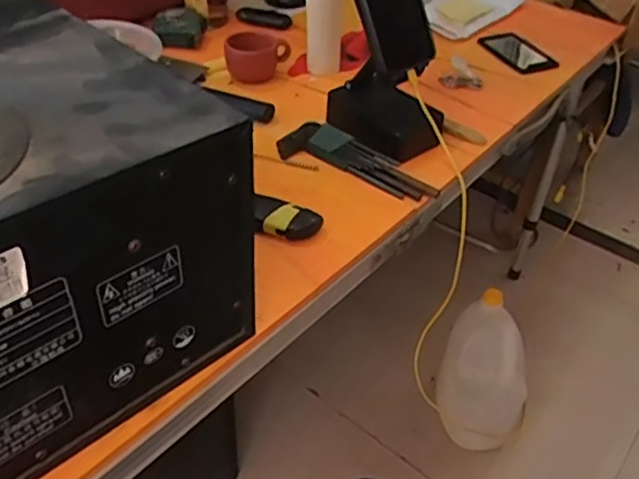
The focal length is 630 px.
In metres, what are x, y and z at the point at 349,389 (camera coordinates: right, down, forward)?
(0.053, 0.262, 1.104)

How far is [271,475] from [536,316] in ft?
1.97

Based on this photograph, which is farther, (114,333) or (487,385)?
(487,385)

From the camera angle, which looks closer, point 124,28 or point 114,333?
point 114,333

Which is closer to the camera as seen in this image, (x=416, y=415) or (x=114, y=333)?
(x=114, y=333)

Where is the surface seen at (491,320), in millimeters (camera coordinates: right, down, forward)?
(256, 120, 940)

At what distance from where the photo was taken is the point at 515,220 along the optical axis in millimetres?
1438

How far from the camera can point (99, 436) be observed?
413 millimetres

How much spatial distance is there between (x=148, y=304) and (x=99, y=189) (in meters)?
0.10

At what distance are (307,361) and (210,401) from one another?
648 millimetres

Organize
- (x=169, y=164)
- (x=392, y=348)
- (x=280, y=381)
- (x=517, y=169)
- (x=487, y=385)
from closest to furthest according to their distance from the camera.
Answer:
(x=169, y=164) → (x=487, y=385) → (x=280, y=381) → (x=392, y=348) → (x=517, y=169)

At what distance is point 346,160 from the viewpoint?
0.68m

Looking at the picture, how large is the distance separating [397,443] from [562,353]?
381 mm

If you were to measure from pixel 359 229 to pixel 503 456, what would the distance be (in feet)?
1.92

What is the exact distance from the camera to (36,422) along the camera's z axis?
370 mm

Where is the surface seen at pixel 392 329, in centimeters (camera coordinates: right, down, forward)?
(13.6, 16.8, 117.5)

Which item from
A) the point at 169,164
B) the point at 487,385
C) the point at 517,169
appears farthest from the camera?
the point at 517,169

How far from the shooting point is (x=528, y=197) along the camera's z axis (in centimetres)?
138.9

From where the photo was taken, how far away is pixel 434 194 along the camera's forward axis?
0.64m

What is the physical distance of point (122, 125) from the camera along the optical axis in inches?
13.88

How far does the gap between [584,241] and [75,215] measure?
50.16 inches

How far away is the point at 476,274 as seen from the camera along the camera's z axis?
49.50 inches

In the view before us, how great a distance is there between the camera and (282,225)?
1.901ft
